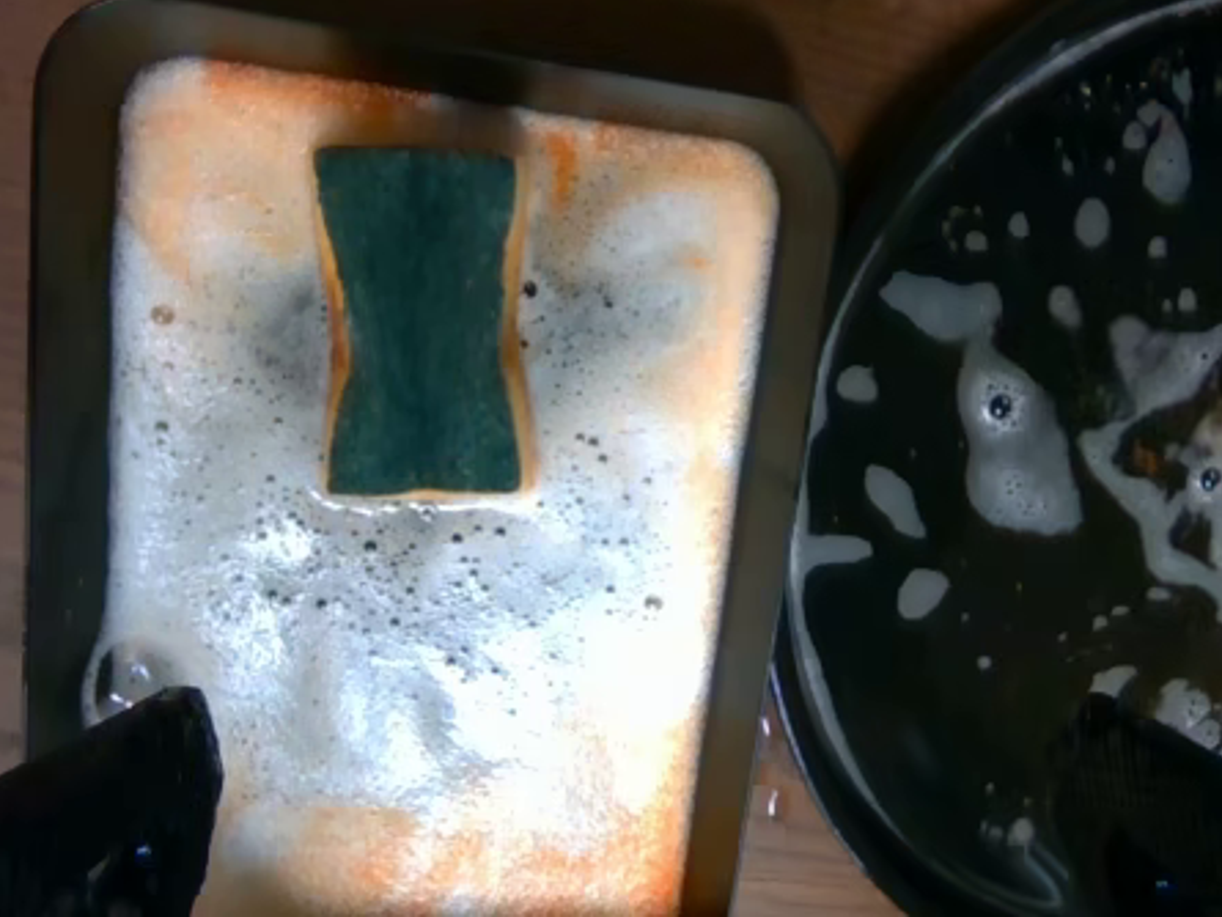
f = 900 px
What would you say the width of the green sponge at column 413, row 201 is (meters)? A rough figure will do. 0.04
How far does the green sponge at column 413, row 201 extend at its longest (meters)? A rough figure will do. 0.09
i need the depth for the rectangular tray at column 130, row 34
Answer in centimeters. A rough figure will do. 21
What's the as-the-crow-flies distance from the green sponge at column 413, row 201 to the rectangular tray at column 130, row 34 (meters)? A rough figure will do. 0.08
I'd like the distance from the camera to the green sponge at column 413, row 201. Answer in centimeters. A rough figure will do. 22
